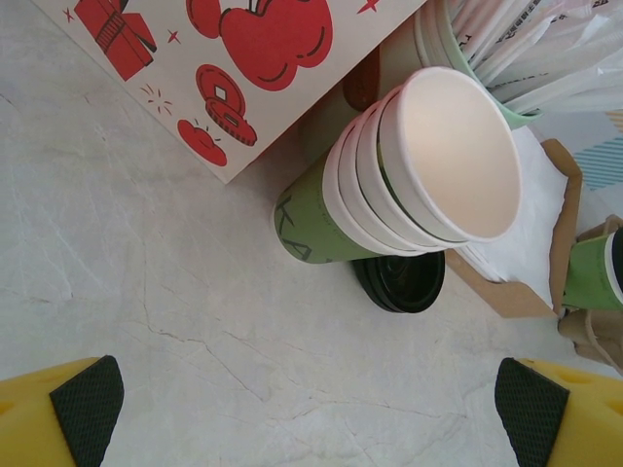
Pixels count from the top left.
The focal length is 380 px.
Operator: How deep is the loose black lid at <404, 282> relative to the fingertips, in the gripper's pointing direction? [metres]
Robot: About 0.211m
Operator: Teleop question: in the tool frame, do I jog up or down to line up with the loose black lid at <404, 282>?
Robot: Down
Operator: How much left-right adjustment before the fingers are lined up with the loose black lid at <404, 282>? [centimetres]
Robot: 8.5cm to the right
